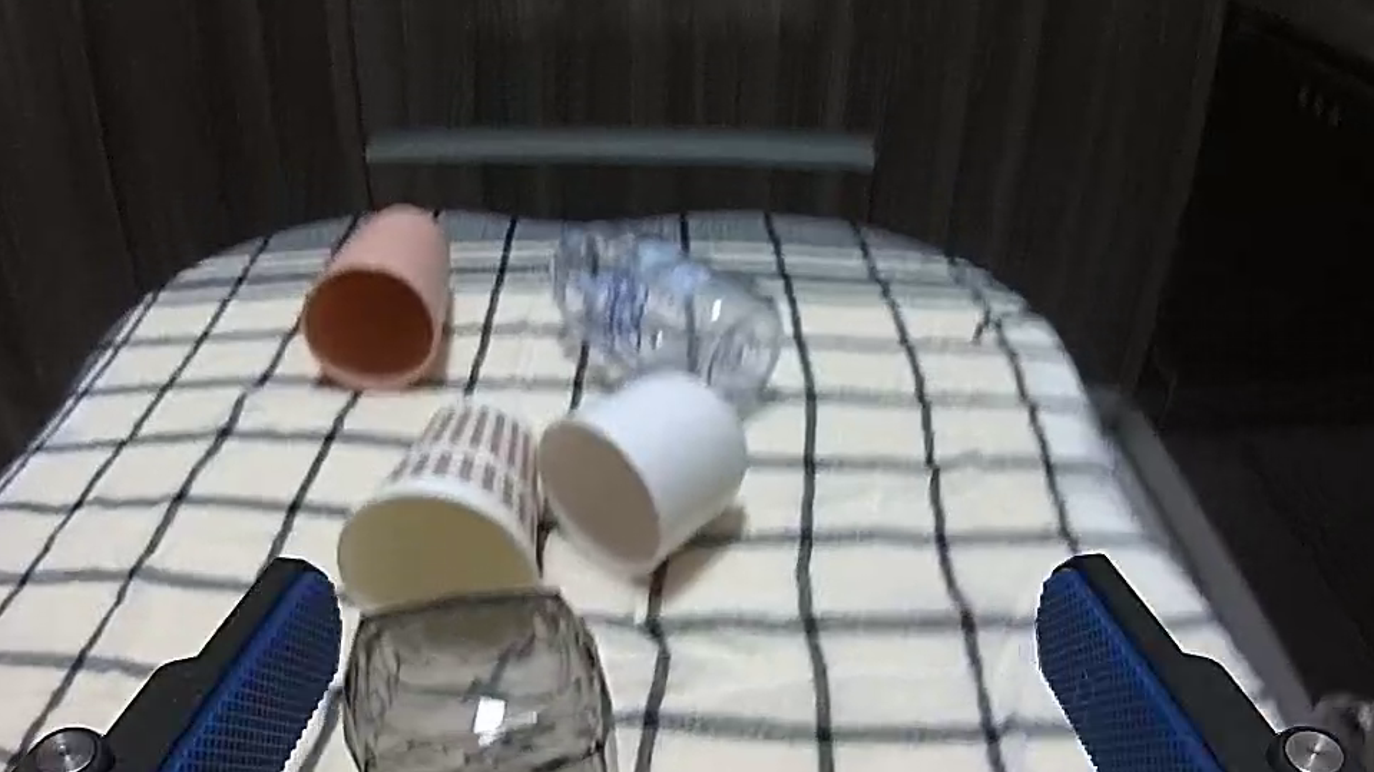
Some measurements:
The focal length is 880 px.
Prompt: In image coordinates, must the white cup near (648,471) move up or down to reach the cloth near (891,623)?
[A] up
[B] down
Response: [B] down

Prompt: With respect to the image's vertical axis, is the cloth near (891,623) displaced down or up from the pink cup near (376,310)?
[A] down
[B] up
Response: [A] down

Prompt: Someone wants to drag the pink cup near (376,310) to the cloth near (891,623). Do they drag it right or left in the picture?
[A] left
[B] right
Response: [B] right

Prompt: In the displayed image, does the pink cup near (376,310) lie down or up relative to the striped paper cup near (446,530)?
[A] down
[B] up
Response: [B] up

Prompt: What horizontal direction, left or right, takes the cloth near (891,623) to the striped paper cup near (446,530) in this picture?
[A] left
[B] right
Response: [A] left

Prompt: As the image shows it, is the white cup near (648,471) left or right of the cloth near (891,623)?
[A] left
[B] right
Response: [A] left

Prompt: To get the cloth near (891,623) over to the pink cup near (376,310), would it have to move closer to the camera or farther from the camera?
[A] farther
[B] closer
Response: [A] farther

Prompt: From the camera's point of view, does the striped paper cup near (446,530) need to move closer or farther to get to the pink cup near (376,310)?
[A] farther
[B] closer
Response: [A] farther

